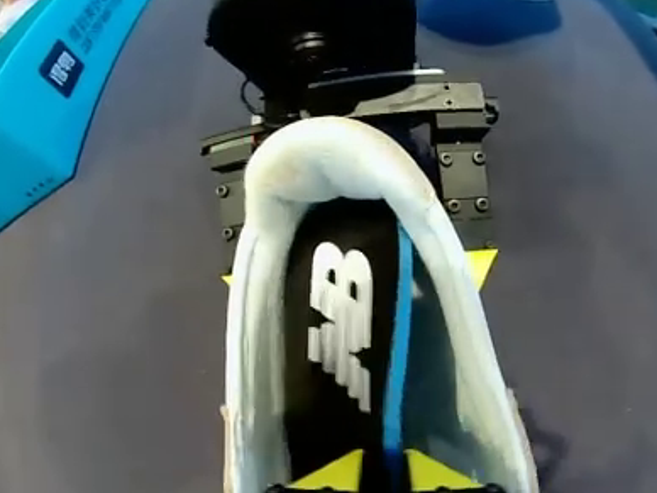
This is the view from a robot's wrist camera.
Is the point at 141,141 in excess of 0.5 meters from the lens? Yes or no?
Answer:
no
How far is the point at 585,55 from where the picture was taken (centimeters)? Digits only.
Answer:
22.9
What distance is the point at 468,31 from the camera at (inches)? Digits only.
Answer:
10.0
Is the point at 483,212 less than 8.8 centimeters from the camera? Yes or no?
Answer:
no
